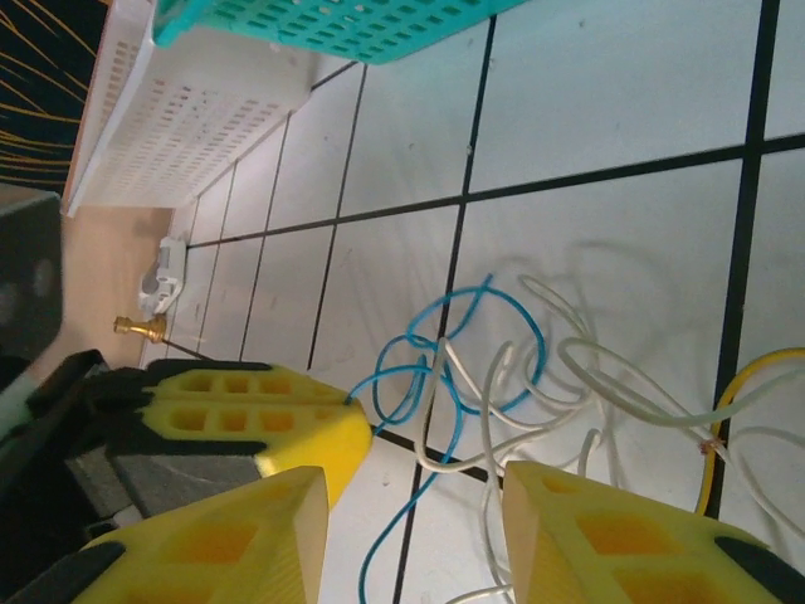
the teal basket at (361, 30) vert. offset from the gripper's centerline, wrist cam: Up 8.4 cm.
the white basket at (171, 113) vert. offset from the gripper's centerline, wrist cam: Up 4.3 cm.
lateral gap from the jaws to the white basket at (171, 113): Left 14.8 cm.
